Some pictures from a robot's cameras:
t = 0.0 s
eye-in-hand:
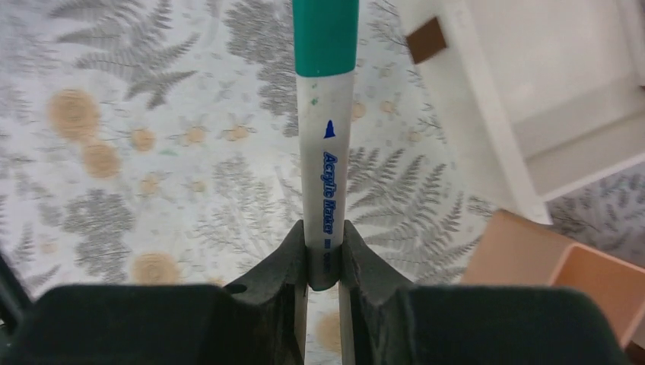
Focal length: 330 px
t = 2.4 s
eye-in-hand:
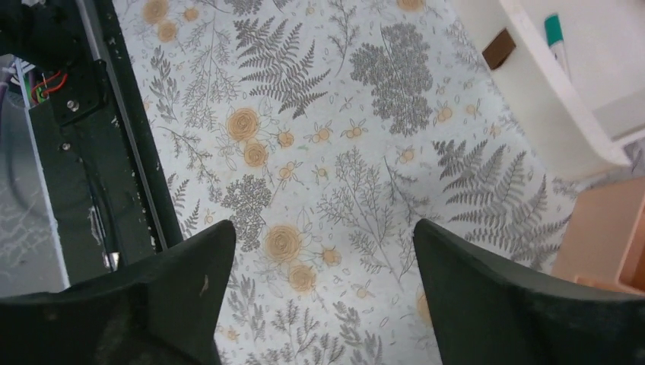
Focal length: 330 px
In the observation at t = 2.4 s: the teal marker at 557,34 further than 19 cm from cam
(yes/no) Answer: Yes
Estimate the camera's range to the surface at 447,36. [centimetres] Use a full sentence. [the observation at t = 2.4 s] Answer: The picture puts the surface at 447,36 at a depth of 35.7 cm.
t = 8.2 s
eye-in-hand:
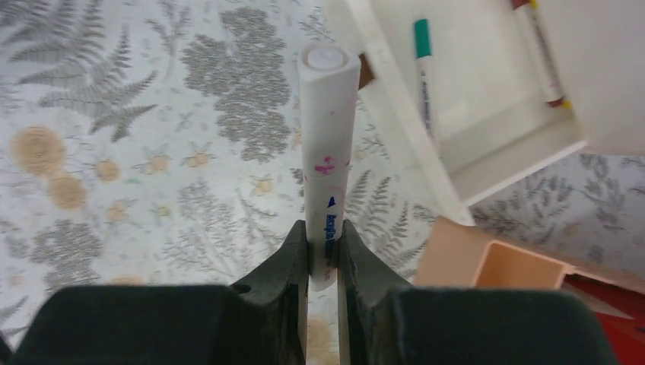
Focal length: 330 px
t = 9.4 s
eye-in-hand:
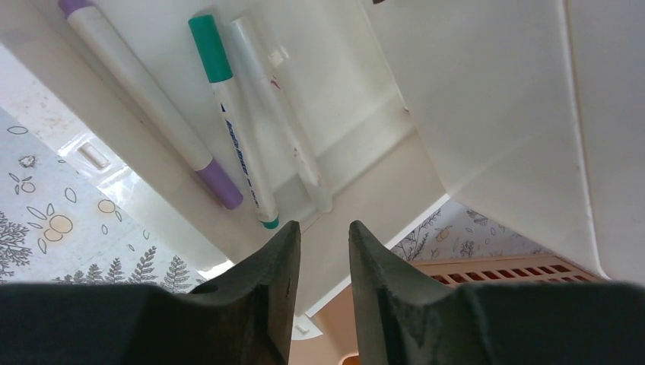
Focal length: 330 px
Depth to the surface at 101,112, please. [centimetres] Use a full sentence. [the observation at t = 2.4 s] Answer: The depth of the surface at 101,112 is 42.4 cm.
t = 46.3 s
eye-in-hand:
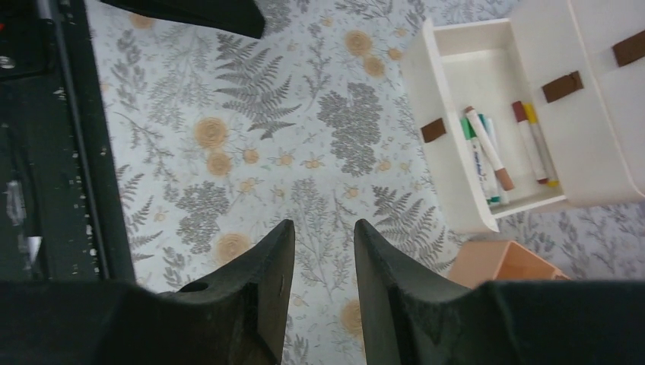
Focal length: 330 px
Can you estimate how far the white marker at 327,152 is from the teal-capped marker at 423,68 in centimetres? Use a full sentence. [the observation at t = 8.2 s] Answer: The distance separating the teal-capped marker at 423,68 and the white marker at 327,152 is roughly 23.1 cm.
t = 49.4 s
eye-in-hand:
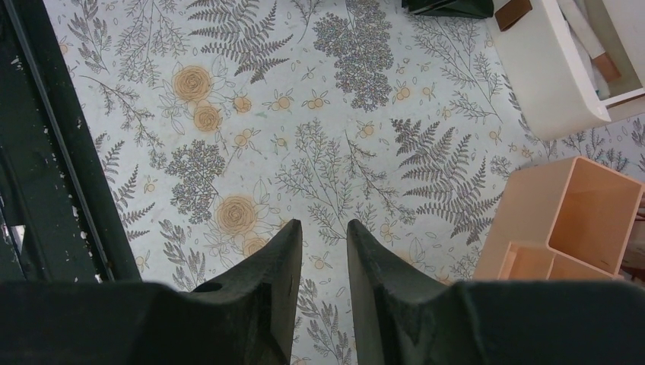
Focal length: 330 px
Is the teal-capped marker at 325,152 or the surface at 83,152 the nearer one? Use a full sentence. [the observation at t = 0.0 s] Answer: Of the two, the teal-capped marker at 325,152 and the surface at 83,152, the one nearest the camera is the teal-capped marker at 325,152.
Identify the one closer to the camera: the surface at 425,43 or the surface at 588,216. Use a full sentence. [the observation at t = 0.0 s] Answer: The nearer to the camera, of the surface at 425,43 and the surface at 588,216, is the surface at 425,43.
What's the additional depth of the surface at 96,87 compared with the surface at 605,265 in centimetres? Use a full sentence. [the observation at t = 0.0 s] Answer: Seen from the camera, the surface at 96,87 lies further off than the surface at 605,265 by about 4.3 cm.
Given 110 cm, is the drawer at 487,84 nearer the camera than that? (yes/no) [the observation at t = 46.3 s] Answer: Yes
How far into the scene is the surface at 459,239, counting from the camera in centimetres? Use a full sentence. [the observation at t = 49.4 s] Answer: The range from the camera to the surface at 459,239 is 34.7 cm.
